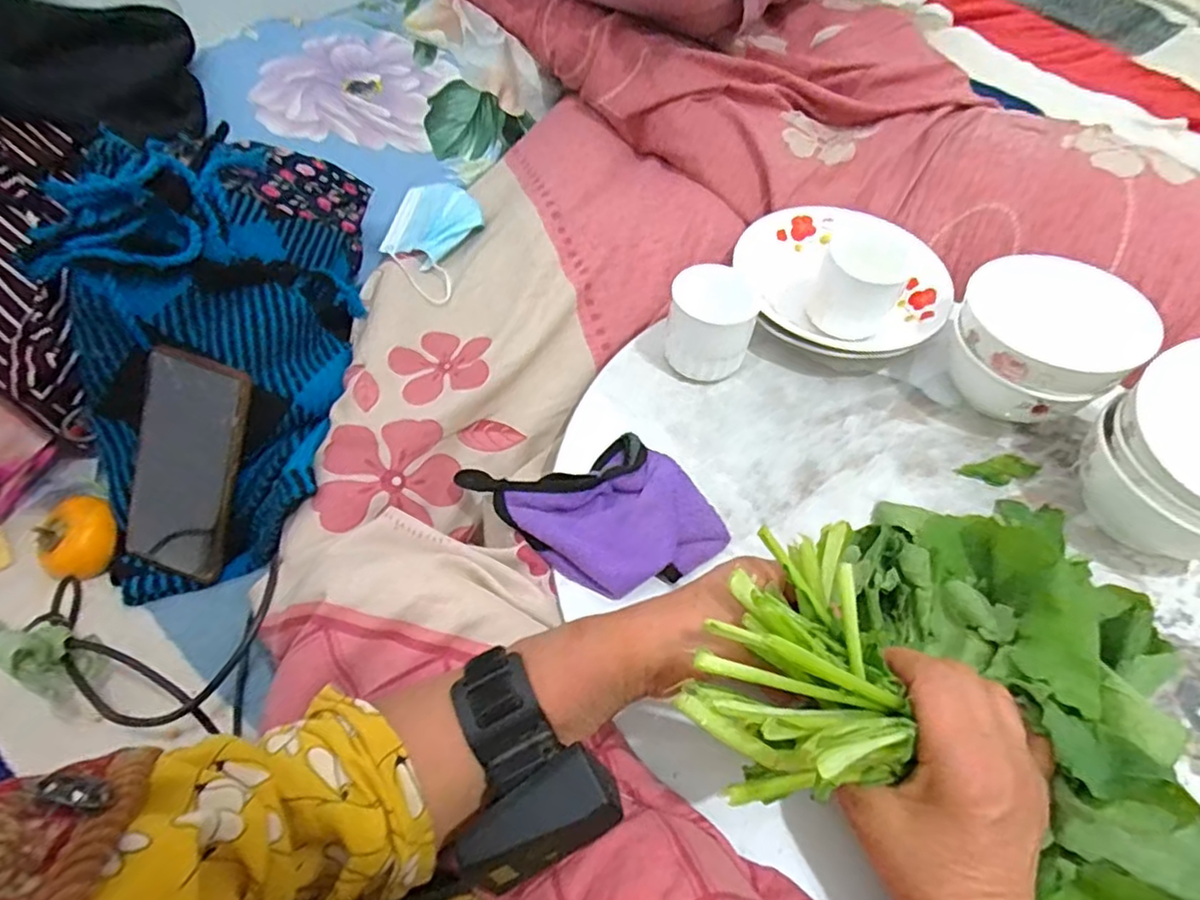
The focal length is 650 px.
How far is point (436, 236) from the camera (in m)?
0.565
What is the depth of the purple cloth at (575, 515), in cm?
43.2
